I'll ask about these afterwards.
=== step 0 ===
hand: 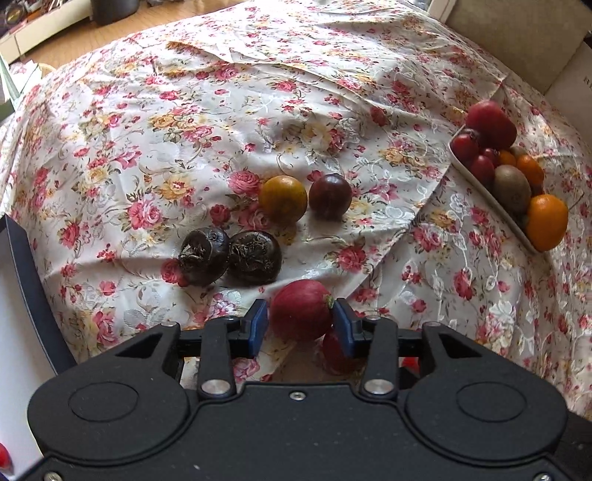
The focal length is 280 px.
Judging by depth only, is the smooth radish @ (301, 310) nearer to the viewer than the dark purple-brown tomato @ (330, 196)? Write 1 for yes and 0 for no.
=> 1
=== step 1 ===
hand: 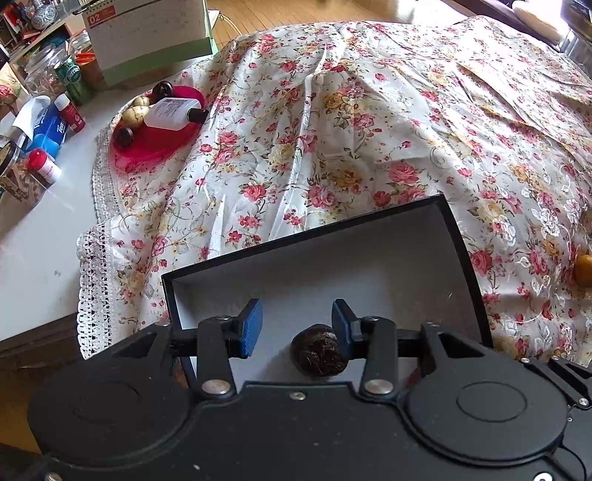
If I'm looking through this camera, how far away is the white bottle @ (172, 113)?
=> approximately 368 mm
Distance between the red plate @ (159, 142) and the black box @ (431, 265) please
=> approximately 409 mm
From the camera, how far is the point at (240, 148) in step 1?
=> approximately 309 mm
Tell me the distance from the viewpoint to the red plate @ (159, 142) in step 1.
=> approximately 378 mm
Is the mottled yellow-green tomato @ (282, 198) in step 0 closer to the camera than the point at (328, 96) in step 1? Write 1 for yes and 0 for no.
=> 1
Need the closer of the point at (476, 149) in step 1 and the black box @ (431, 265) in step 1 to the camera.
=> the black box @ (431, 265) in step 1
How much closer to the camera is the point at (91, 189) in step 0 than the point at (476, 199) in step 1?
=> 34 mm
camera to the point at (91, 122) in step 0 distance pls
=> approximately 218 mm
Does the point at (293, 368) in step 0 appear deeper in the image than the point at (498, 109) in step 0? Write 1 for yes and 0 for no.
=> 0
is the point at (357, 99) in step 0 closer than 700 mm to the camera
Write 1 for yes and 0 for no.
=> 1
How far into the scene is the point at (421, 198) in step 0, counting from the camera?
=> approximately 242 mm
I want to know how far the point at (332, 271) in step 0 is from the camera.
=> approximately 201 mm
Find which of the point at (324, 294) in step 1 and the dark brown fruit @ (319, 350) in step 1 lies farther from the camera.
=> the point at (324, 294) in step 1
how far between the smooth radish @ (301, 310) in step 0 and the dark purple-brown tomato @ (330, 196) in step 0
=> approximately 100 mm
